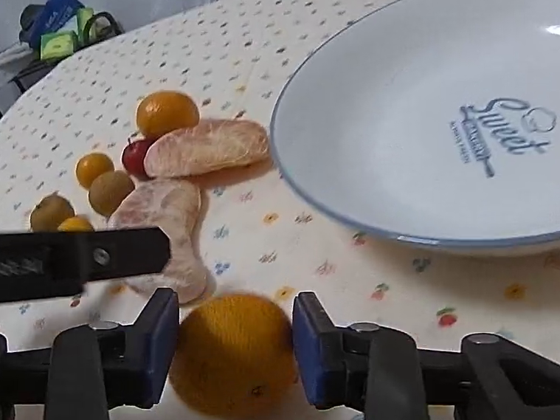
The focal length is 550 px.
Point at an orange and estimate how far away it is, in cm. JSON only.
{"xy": [163, 111], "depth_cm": 32.8}
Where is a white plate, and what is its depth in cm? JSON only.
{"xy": [511, 114], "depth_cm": 23.2}
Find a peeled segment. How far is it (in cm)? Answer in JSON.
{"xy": [167, 204], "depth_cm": 27.4}
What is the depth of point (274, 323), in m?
0.14
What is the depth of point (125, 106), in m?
0.44
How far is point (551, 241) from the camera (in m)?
0.13
